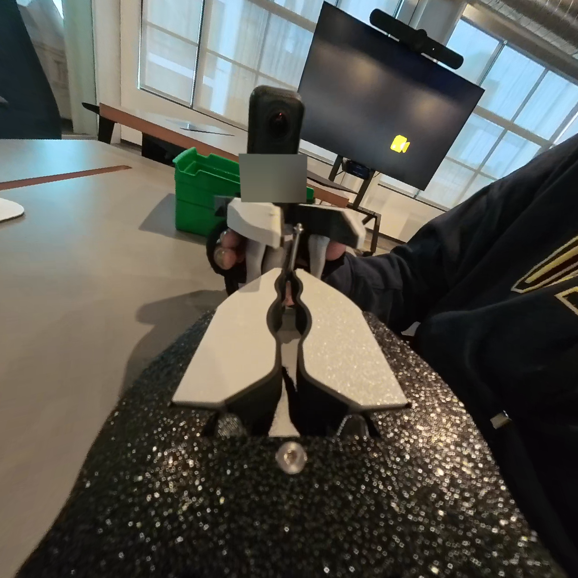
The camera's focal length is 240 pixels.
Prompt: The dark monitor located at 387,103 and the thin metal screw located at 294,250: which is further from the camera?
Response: the dark monitor

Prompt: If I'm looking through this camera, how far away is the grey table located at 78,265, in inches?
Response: 10.0 inches

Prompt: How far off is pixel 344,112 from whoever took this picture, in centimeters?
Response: 239.9 centimeters

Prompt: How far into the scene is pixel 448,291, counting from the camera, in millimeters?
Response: 320 millimeters

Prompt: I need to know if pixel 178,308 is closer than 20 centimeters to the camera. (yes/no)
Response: no

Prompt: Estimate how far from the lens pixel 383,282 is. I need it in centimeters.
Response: 33.5 centimeters

